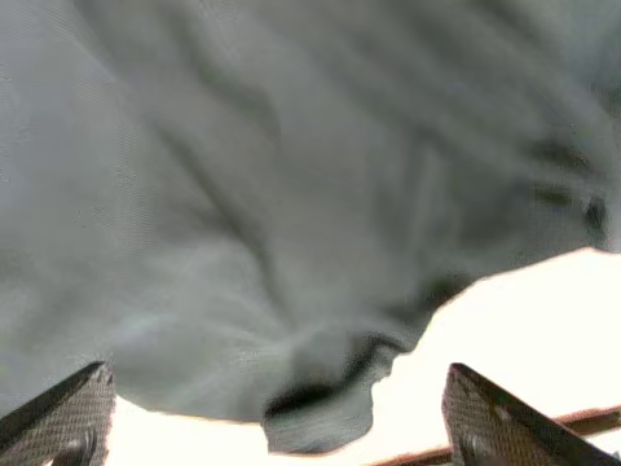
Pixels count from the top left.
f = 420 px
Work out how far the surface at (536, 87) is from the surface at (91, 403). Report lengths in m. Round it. Just about 0.24 m.
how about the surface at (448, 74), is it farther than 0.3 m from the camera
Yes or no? no
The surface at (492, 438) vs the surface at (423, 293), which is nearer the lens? It looks like the surface at (492, 438) is nearer.
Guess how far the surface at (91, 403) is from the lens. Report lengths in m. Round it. I'd estimate 0.08 m.
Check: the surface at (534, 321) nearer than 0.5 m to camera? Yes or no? yes
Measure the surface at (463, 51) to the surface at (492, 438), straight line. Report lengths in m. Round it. Estimated: 0.18 m.
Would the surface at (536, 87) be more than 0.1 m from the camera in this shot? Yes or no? yes
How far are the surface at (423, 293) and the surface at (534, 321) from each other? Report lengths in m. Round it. approx 0.12 m
